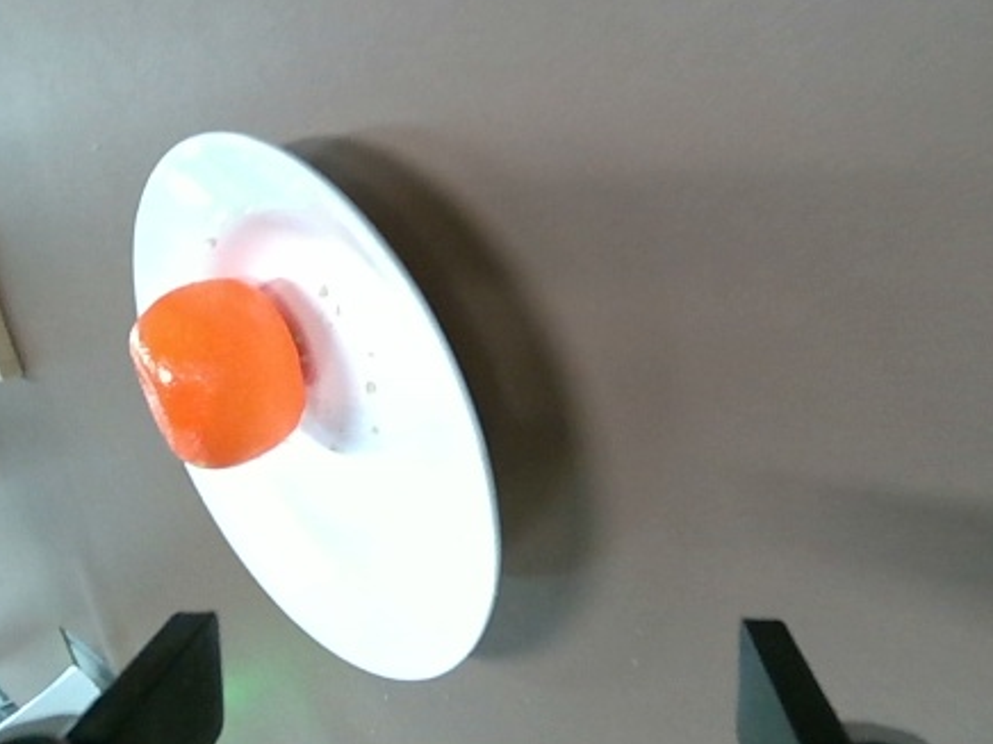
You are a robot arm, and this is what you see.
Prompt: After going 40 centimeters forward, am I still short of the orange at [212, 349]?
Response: no

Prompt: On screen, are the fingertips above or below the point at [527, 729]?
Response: above

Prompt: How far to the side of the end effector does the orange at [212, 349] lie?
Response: left: 10.6 centimeters

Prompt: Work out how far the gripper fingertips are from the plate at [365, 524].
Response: 19.8 centimeters

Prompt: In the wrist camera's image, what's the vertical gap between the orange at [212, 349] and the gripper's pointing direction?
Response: up: 3.1 centimeters

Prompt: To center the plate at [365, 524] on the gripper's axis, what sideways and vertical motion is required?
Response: left: 5.9 centimeters; down: 4.4 centimeters

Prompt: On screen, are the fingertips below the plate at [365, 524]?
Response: yes

